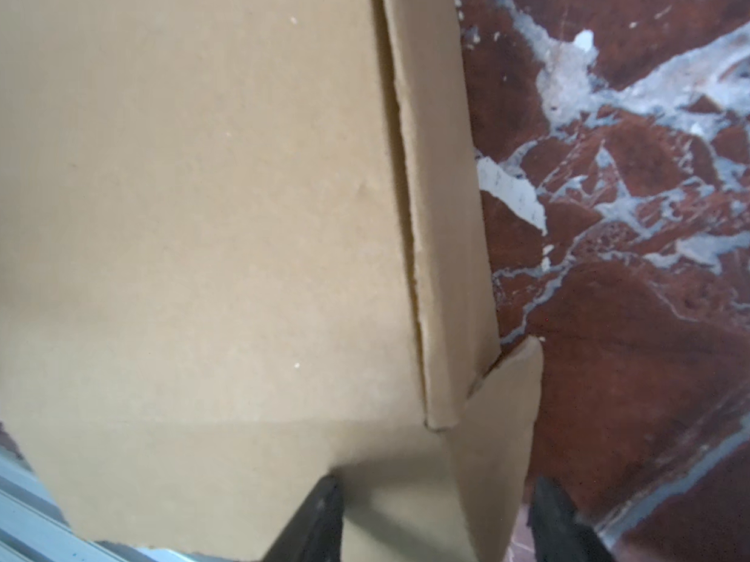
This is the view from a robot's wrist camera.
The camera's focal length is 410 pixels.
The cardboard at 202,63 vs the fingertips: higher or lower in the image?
higher
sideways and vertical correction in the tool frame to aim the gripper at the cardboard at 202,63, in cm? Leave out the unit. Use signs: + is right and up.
-5.4, 8.4
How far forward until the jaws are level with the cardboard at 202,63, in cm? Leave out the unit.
3.9
